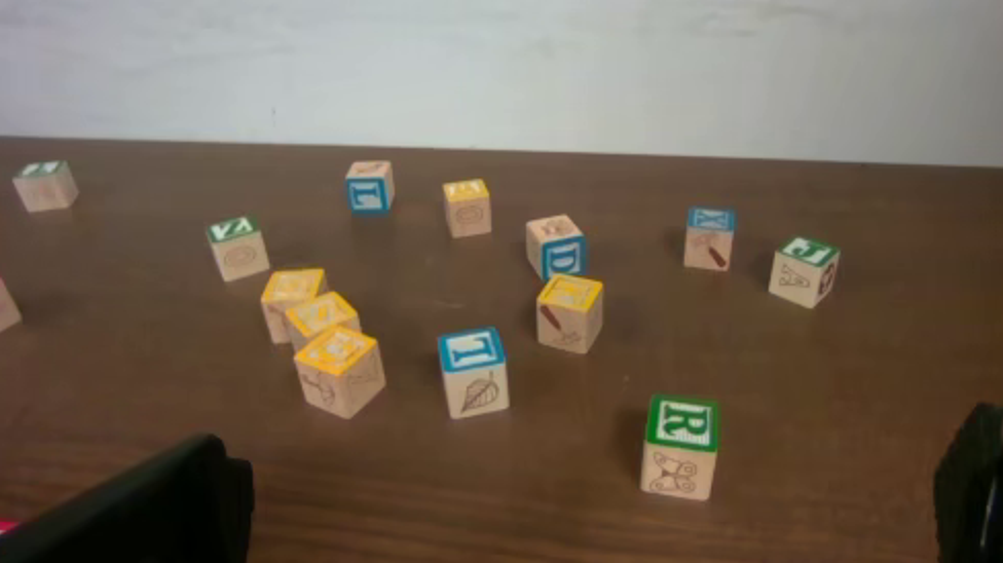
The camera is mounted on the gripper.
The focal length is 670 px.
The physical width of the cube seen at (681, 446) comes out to 2.9 cm.
